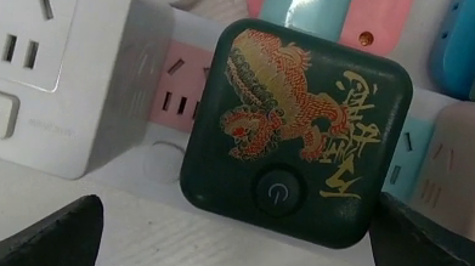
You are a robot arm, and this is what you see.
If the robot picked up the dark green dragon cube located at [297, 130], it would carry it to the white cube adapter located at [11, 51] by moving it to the left in the frame.
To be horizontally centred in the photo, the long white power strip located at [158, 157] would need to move right.
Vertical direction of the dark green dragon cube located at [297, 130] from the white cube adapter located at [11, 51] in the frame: down
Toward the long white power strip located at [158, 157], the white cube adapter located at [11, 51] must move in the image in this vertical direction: down.
